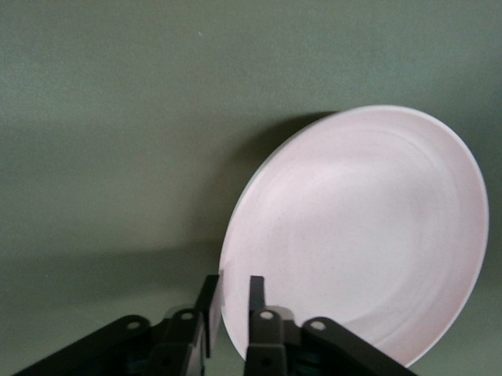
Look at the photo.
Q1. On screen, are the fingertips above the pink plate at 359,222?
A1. no

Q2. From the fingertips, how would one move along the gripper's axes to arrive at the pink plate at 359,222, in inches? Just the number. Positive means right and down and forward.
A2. (+3.3, -1.4, +1.9)

